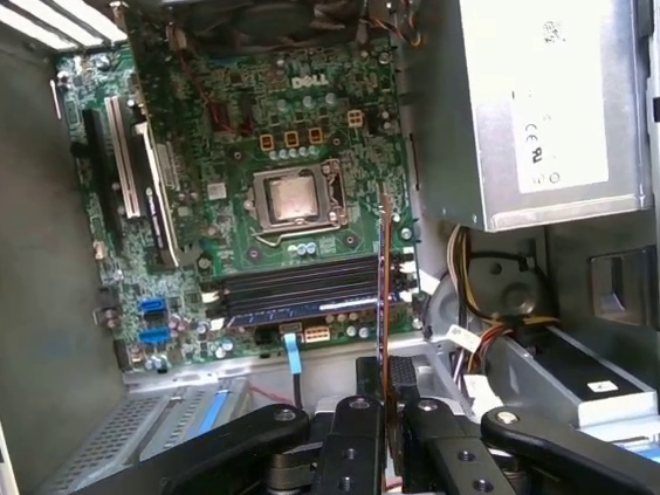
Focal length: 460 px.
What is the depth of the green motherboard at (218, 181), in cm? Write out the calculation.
True size ~ 24.6 cm
Edges: (85, 201), (406, 154)
Apparent size = sqrt((406 - 85)**2 + (201 - 154)**2) = 324 px
Distance from the camera = focal length * true size / apparent size = 460 * 24.6 / 324 = 34.9 cm
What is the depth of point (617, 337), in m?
0.27
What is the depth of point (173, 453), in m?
0.10
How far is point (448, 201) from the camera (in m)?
0.28
